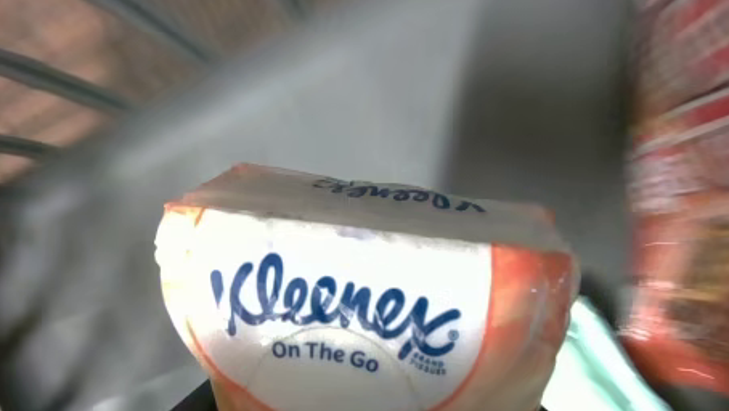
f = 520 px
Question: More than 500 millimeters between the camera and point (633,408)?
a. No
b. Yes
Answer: a

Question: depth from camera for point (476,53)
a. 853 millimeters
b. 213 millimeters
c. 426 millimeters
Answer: b

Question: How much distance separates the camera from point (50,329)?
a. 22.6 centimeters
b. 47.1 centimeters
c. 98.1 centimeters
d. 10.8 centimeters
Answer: a

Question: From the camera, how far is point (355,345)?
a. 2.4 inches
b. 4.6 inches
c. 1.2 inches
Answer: a

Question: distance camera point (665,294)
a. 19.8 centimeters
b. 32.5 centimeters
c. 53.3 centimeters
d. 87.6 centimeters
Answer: a

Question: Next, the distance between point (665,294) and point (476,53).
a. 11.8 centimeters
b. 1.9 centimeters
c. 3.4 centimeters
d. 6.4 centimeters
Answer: a

